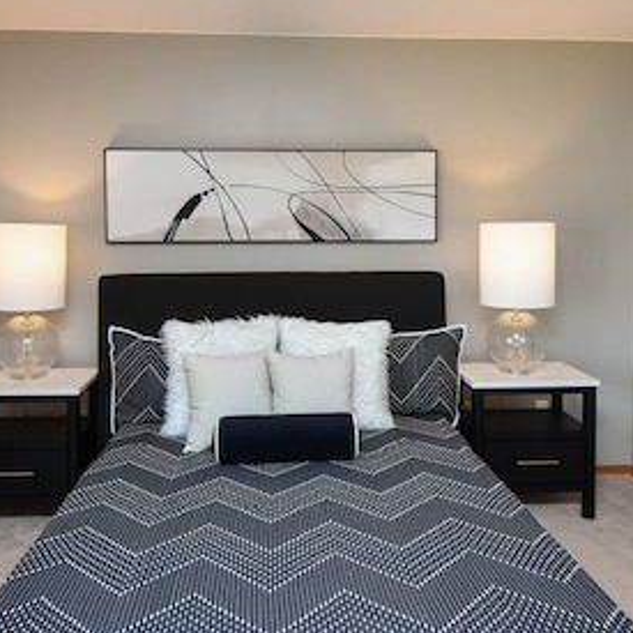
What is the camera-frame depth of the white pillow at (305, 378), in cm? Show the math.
Opposite edges: (269, 382), (353, 382)
True span parallel to the image plane ≈ 34.3 cm
Span in the image = 353 − 269 = 84 px
Focal length ≈ 660 px
Distance = focal length × true span ÷ span in the image = 660 × 34.3 ÷ 84 = 269.5 cm
